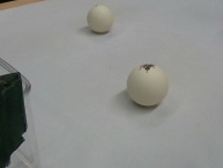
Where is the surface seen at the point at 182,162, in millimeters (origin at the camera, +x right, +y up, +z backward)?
(55, -61, -194)

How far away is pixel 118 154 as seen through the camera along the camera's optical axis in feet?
0.650

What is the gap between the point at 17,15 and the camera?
42.9 centimetres

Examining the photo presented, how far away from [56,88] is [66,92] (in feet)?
0.042

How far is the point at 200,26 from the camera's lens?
425mm

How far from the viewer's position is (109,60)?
315mm

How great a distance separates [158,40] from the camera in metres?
0.372

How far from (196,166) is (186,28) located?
0.278m

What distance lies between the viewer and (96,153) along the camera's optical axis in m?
0.198

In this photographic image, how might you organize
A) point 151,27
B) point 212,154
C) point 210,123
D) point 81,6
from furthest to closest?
point 81,6, point 151,27, point 210,123, point 212,154

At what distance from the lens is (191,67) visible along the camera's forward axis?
308 millimetres

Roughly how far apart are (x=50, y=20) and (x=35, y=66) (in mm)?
146

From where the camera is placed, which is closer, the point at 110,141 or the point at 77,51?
the point at 110,141

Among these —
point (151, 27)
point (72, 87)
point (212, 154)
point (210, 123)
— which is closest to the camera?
point (212, 154)

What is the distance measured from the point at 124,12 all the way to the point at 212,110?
0.282 m

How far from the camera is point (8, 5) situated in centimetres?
52.5

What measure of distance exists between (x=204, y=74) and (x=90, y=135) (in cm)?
16.2

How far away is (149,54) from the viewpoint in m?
0.333

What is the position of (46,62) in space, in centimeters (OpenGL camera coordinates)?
(-7.8, 2.7, -30.8)

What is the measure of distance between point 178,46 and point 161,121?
0.161 meters

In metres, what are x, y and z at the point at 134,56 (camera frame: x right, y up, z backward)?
(0.031, 0.037, -0.327)

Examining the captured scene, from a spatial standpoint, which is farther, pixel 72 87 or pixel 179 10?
pixel 179 10

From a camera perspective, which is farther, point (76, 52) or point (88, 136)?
point (76, 52)
